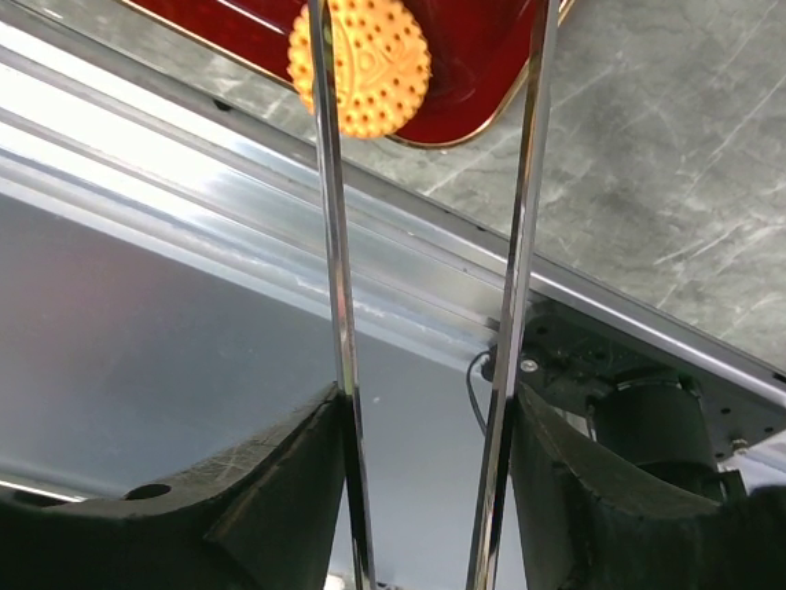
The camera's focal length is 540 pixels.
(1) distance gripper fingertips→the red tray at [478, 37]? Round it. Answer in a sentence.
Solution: The separation between the fingertips and the red tray at [478, 37] measures 0.13 m.
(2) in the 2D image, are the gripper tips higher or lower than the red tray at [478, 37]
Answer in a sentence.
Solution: In the 2D image, the gripper tips appear lower than the red tray at [478, 37].
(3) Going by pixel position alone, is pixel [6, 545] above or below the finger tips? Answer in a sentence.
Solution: In the picture, pixel [6, 545] is below the finger tips.
